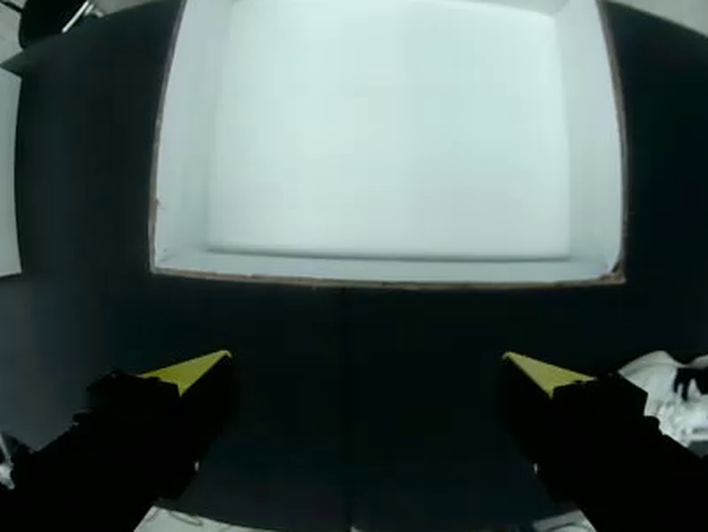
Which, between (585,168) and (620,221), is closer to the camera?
(620,221)

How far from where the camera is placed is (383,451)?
1.233ft

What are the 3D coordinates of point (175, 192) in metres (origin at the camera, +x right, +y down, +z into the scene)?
(-0.148, -0.057, 0.278)

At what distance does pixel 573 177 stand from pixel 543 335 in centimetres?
16.8

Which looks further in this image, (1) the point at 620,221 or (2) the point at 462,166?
(2) the point at 462,166

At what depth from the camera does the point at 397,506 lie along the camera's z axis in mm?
386

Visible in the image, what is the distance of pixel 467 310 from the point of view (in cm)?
35.3

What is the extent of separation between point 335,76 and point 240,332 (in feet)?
0.898

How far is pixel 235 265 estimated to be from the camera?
0.911 feet

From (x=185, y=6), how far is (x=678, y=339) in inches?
26.15

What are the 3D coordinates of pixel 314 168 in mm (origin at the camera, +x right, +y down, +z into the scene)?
(-38, -92, 342)

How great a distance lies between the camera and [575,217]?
0.323 m

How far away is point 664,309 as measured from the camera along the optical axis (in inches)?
13.46

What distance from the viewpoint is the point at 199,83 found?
0.292m

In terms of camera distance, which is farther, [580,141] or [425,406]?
[425,406]

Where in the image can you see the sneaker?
[694, 388]

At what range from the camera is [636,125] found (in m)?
0.319

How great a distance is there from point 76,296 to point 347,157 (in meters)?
0.378
